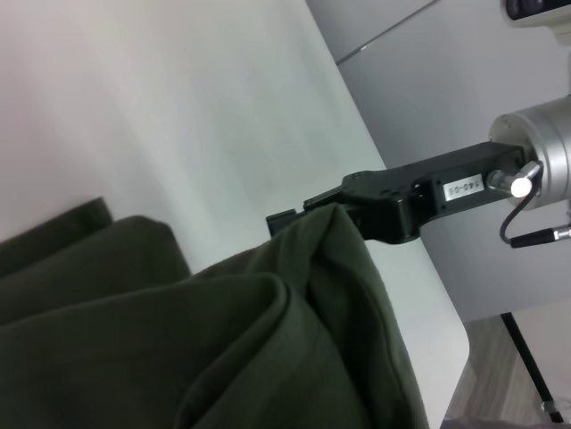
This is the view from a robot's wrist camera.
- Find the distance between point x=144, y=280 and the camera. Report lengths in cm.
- 33cm
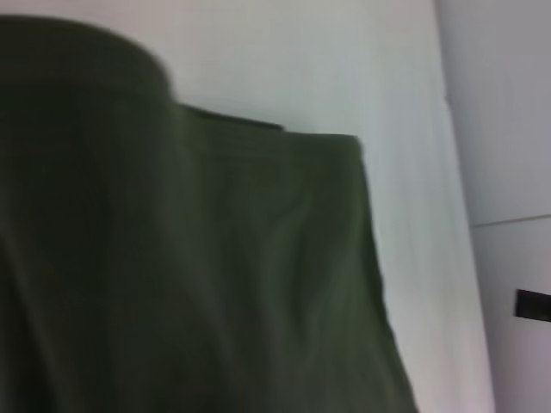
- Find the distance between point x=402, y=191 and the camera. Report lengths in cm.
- 54cm
